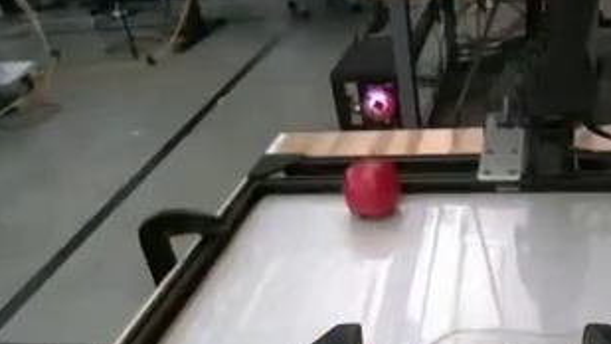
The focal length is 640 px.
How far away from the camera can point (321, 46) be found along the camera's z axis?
4333 mm

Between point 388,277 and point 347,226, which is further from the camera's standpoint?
point 347,226

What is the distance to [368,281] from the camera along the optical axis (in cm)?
64.3

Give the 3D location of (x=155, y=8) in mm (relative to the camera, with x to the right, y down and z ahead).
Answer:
(-1119, -1236, 5359)

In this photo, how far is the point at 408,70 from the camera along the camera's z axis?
2248mm

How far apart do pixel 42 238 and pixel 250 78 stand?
1.718 metres

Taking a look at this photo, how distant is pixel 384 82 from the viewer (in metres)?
2.348

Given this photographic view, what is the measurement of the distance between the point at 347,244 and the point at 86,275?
6.096 ft

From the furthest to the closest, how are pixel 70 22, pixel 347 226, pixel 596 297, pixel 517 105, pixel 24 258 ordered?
pixel 70 22 > pixel 24 258 > pixel 517 105 > pixel 347 226 > pixel 596 297

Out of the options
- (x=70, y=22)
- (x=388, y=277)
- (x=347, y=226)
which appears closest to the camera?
(x=388, y=277)

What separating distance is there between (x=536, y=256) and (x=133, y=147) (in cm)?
294.4

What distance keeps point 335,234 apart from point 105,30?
5177 millimetres

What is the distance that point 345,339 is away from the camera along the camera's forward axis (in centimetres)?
9.7

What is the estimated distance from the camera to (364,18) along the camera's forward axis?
15.681 feet

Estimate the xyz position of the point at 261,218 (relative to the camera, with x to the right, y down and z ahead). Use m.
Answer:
(-0.050, 0.058, 0.794)

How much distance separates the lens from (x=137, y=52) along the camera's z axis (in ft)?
15.673

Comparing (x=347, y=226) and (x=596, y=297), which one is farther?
(x=347, y=226)

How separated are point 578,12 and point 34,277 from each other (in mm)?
2261

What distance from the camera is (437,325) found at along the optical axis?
563mm

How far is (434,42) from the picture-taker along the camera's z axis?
2972 mm

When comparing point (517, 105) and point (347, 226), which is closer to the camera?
point (347, 226)

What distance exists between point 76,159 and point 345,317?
2954mm

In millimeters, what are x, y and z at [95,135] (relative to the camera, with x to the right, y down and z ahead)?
(-1063, -175, 3585)
